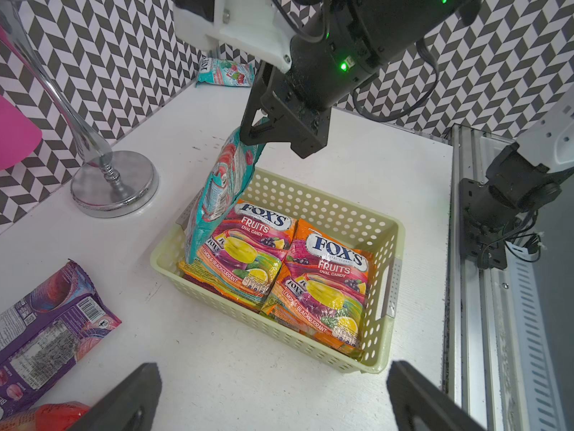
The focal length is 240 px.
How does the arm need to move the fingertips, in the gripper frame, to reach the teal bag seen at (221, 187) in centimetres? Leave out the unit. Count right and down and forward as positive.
[-3.9, -1.5, 16.7]
